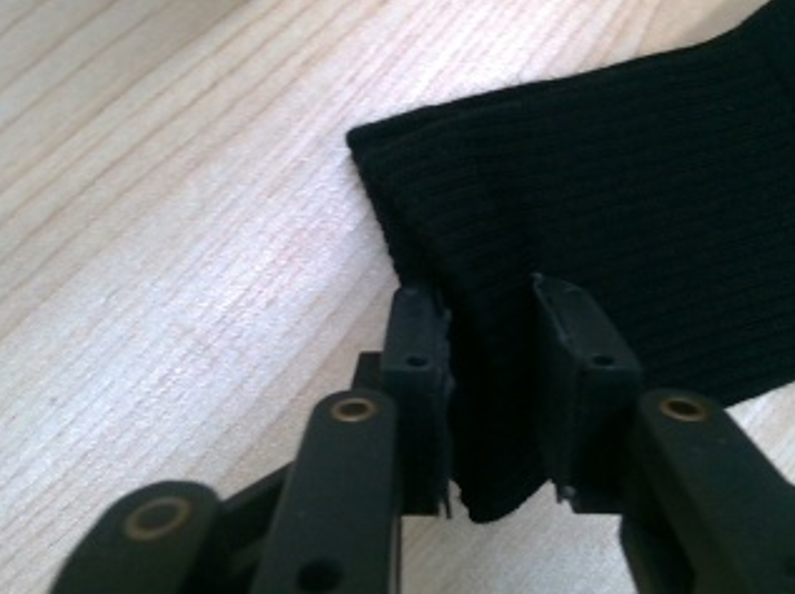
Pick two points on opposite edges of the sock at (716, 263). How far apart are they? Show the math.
True size ≈ 6.7 cm
Edges: (651, 58), (758, 393)
Size in pixels = √((758 - 651)² + (393 - 58)²) = 352 px
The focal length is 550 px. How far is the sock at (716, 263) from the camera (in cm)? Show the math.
Depth = focal length · true size / size in pixels = 550 · 6.7 / 352 = 10.5 cm
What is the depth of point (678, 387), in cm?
9.8
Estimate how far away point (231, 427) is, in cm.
10.8
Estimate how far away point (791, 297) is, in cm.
10.2
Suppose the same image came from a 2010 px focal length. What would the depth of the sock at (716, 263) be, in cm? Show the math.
Depth = focal length · true size / size in pixels = 2010 · 6.7 / 352 = 38.3 cm
